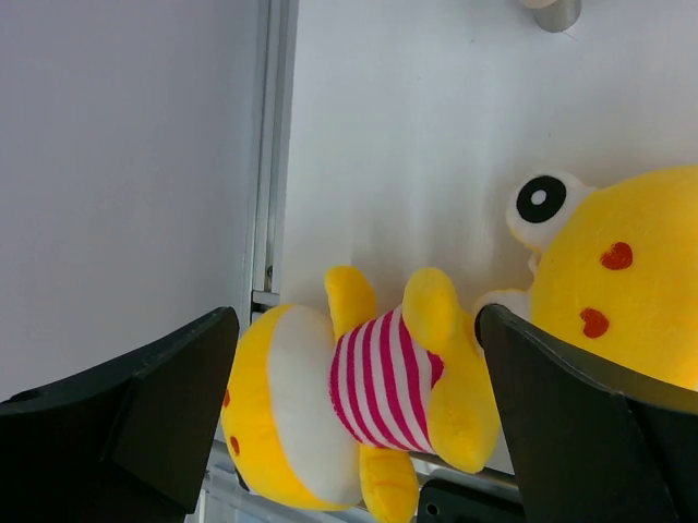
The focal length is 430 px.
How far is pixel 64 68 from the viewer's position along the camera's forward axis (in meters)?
0.26

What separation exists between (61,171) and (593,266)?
0.30 metres

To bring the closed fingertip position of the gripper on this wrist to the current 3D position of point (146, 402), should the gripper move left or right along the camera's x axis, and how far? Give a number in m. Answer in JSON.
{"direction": "left", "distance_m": 0.044}

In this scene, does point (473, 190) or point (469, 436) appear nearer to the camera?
point (469, 436)

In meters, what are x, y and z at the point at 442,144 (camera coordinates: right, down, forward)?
(0.056, -0.075, 0.272)

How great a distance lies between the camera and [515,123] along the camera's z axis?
9.86 inches

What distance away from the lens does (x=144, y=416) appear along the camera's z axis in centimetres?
8.7

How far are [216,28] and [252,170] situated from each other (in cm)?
12.1

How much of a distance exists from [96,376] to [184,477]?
3.9cm

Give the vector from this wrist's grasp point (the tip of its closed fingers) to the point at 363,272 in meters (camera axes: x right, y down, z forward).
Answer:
(0.005, -0.012, 0.150)

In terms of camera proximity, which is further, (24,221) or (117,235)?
(117,235)

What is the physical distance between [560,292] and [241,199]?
0.970 ft

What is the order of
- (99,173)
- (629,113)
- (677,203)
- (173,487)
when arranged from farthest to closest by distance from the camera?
(99,173), (629,113), (677,203), (173,487)

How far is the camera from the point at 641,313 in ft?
0.50

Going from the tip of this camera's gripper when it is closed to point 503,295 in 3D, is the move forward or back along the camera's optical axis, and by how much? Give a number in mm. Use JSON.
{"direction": "forward", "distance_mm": 62}

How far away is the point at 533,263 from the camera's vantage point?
214 millimetres

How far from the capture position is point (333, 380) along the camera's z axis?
9.40 inches

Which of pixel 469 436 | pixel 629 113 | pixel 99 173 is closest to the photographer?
pixel 469 436

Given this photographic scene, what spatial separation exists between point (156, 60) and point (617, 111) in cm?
31.1

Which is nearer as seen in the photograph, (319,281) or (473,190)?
(473,190)

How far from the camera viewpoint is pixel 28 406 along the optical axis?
0.209 ft

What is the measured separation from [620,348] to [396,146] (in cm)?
18.4

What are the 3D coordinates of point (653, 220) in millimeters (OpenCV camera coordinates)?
(112, -16, 158)

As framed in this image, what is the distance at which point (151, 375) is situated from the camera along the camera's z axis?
8.9cm

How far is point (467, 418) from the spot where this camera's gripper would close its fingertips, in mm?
86

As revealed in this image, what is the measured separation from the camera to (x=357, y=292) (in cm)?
26.0

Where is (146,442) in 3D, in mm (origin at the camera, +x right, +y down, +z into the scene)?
(-43, 38, 87)
